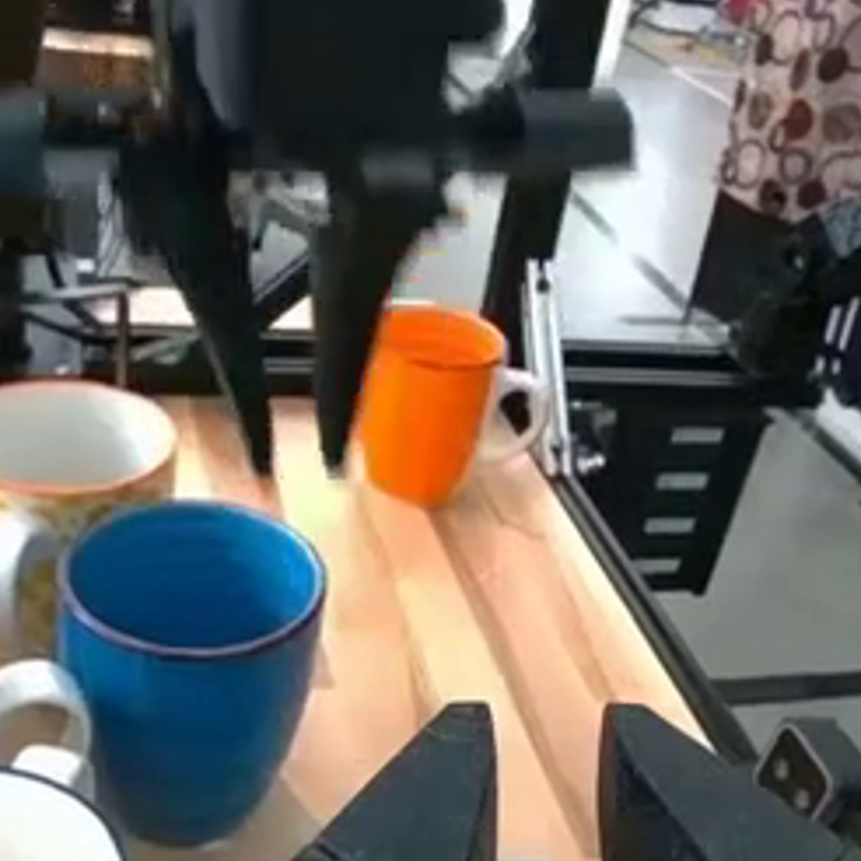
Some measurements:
Question: If this photo were turned upside down, would the blue mug at (187, 579) show up to the right or left of the orange mug at (435, 386)?
Answer: right

Question: If a robot misplaced the orange mug at (435, 386) onto the blue mug at (187, 579)'s location, which direction in the image fixes it, right or left?
Answer: right

Question: Which is safer from a crop that removes the top part of the photo, the blue mug at (187, 579) or the orange mug at (435, 386)?
Answer: the blue mug

Question: With y measured downward from the top of the image, whose center has the lower y number, the blue mug at (187, 579) or the orange mug at (435, 386)?
Answer: the orange mug

Question: Would an on-camera flash light the blue mug at (187, 579) more strongly than the orange mug at (435, 386)?
Answer: yes

